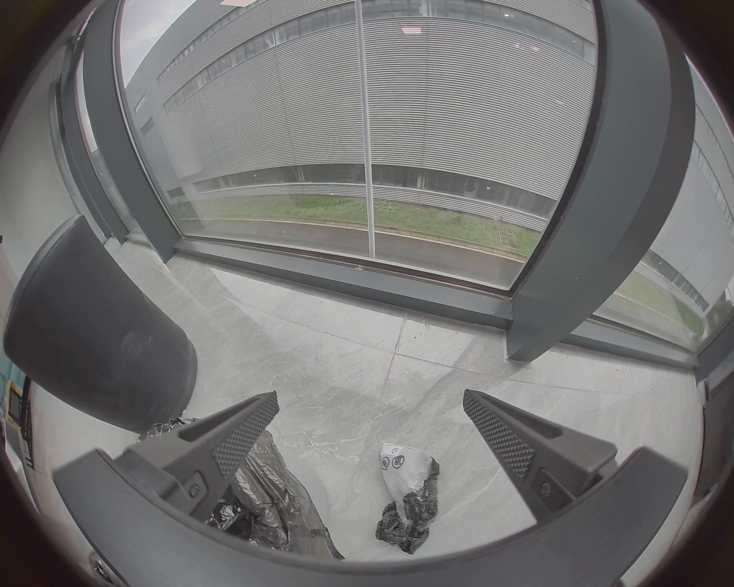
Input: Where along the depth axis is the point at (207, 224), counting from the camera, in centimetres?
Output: ~66.3 cm
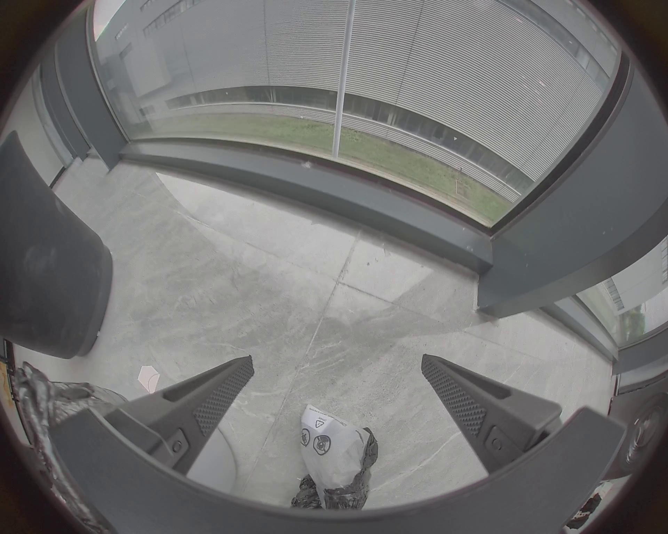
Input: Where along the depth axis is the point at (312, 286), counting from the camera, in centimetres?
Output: ~27.8 cm
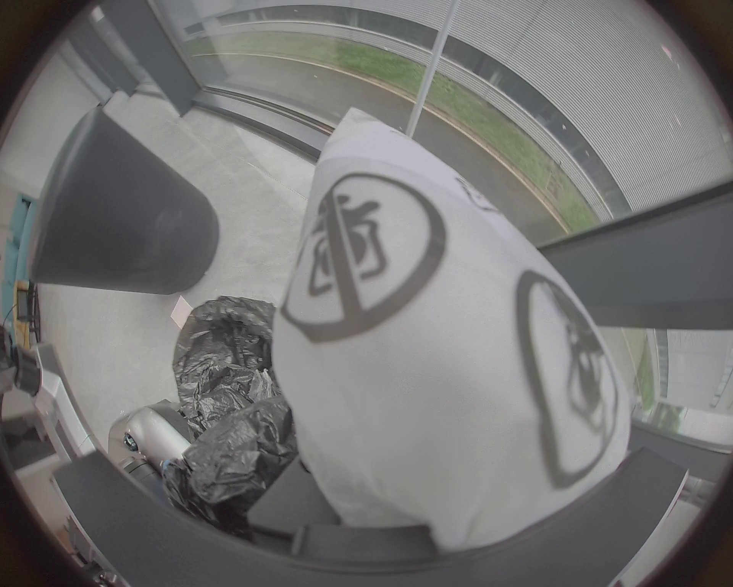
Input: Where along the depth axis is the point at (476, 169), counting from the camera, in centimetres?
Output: ~33.3 cm
